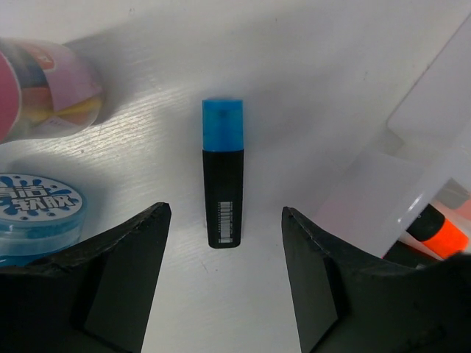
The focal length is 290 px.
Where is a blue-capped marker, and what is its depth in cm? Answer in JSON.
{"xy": [223, 115], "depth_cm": 18.0}
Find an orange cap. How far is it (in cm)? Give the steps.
Position in the image: (450, 240)
Endpoints: (436, 253), (458, 228)
Size in pixels = √((458 − 436)² + (253 − 228)²) = 33 px
Real size ≈ 2.5 cm
Depth = focal length × real size ÷ size in pixels = 290 × 2.5 ÷ 33 = 22.0 cm
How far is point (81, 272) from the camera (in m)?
0.07
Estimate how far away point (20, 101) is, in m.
0.10
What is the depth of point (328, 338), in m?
0.07
